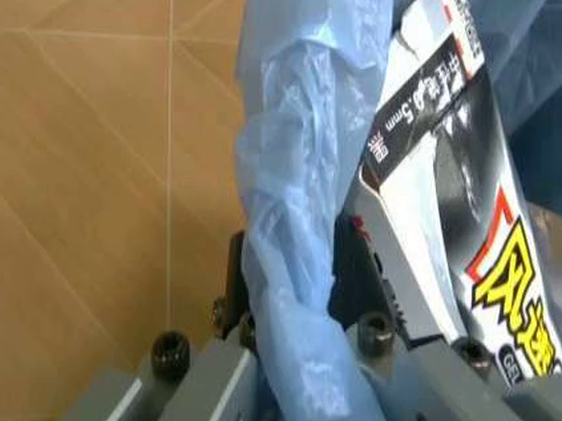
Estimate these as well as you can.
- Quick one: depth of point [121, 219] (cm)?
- 49.3 centimeters.
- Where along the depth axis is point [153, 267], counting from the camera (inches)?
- 18.8 inches.
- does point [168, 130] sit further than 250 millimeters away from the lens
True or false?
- True.
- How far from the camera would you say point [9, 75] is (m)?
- 0.545 meters.
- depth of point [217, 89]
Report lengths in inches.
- 23.7 inches.
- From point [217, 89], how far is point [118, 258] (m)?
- 0.231 meters.
